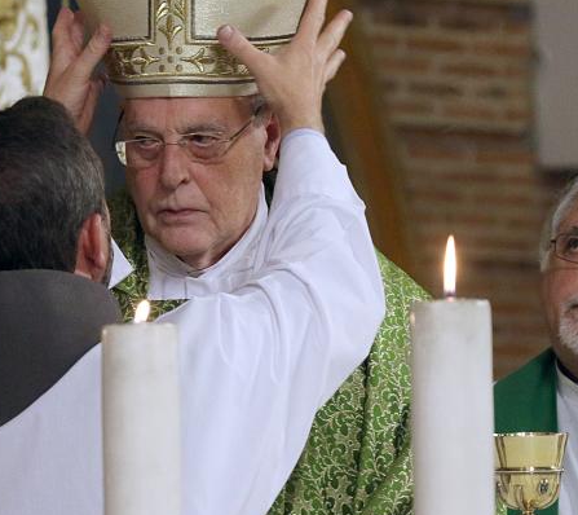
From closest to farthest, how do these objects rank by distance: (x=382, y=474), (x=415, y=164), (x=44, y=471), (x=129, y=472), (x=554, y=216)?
(x=129, y=472), (x=44, y=471), (x=382, y=474), (x=554, y=216), (x=415, y=164)

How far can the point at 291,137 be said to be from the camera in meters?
5.37

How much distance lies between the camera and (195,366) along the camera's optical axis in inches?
184

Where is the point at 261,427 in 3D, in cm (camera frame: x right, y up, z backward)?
(-3, -18, -476)

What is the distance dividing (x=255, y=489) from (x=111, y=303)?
257 mm

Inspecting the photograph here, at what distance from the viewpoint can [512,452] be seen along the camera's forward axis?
5428 millimetres

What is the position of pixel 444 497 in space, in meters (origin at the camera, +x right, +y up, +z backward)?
(0.12, -0.18, -3.38)

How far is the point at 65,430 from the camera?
14.9 ft

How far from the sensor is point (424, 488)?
134 inches

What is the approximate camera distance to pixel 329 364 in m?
5.01

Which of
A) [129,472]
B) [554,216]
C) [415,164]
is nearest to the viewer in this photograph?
[129,472]

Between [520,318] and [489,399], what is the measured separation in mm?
14466

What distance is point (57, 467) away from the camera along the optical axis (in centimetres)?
455

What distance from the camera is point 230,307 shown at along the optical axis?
4806 millimetres

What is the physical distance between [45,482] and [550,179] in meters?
13.8

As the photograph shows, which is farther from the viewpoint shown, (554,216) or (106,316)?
(554,216)

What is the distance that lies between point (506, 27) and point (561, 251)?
32.0 feet

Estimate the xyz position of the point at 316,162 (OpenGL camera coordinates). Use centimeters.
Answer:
(3, 11, -528)

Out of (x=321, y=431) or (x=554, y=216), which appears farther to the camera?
(x=554, y=216)

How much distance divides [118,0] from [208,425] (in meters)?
2.29

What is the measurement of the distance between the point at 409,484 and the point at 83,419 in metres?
1.97

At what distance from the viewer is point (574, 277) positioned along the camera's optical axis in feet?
27.4

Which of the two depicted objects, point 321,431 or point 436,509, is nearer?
point 436,509
